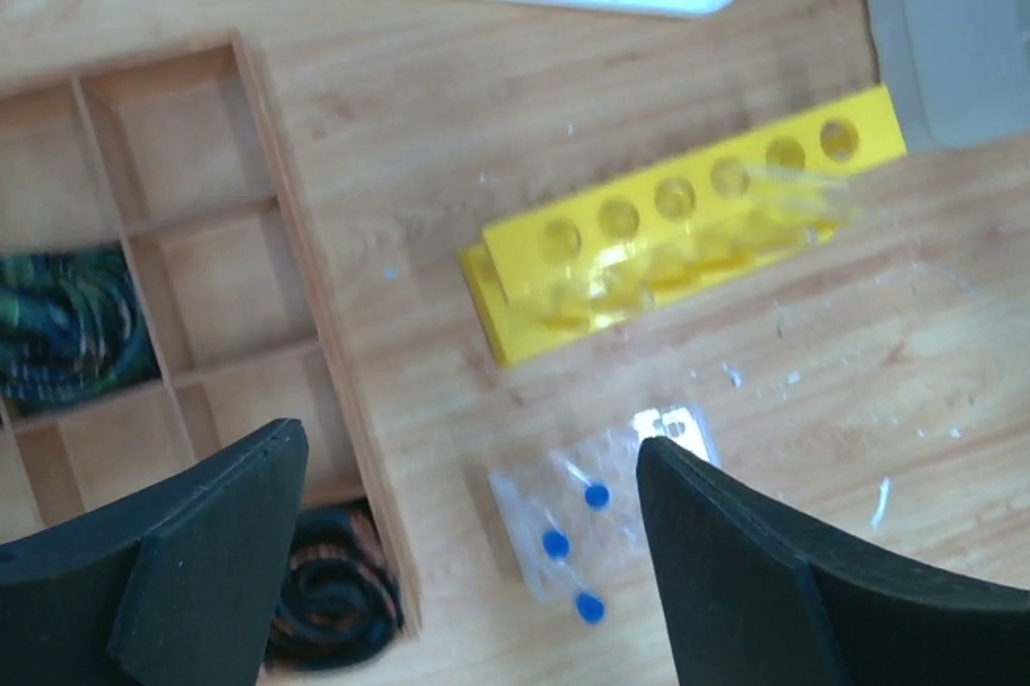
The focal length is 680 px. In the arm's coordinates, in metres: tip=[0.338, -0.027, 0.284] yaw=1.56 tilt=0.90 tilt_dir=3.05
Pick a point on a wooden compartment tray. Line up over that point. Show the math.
Wooden compartment tray: pixel (124, 159)
Where the gripper would land: (428, 396)
Offset right in the picture ≈ -0.178 m
Offset up in the picture ≈ 0.134 m
Picture right, in the arm's axes = (cos(yaw), sin(yaw)) = (cos(1.56), sin(1.56)) = (0.011, 1.000)
Picture up, in the arm's axes = (-sin(yaw), cos(yaw)) = (-1.000, 0.011)
Move = offset right × picture right + offset up × picture up = -0.178 × (0.011, 1.000) + 0.134 × (-1.000, 0.011) = (-0.136, -0.177) m
Goal = tip + move = (0.338, -0.027) + (-0.136, -0.177) = (0.202, -0.204) m
Length of the move = √((-0.136)² + (-0.177)²) = 0.223 m
Lined up to begin with (within 0.02 m)? 0.223 ≥ 0.02, so no
